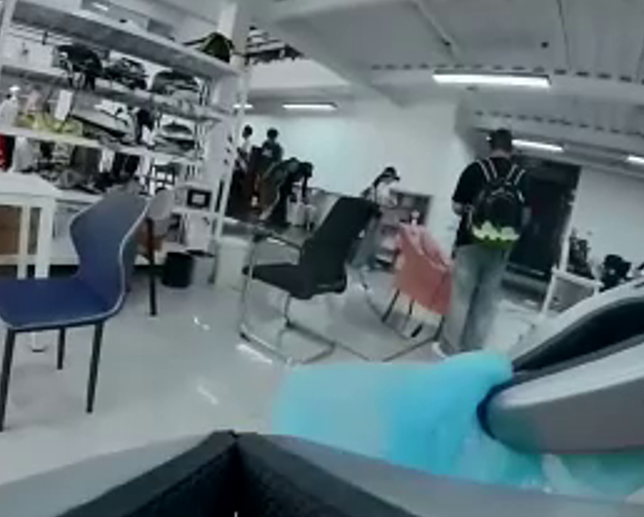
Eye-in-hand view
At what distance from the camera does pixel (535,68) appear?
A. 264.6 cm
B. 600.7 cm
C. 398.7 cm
C. 398.7 cm
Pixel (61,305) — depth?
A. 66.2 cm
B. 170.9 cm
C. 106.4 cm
C. 106.4 cm
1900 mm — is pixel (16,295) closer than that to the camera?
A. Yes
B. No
A. Yes
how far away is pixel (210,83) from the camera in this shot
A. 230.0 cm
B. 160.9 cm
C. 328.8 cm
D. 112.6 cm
C. 328.8 cm
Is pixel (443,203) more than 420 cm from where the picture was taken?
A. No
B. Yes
B. Yes
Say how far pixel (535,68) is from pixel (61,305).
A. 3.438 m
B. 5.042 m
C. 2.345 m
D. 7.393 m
B. 5.042 m
